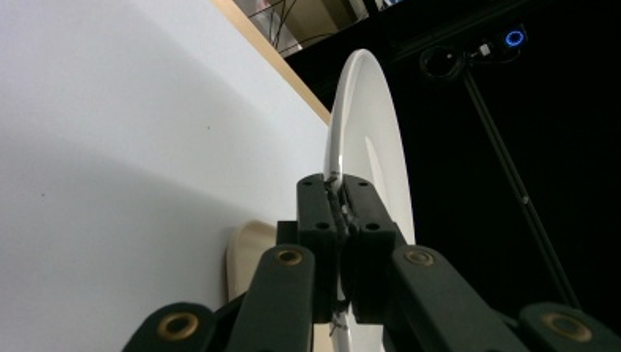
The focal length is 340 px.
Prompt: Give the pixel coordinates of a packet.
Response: not found

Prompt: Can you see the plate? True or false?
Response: true

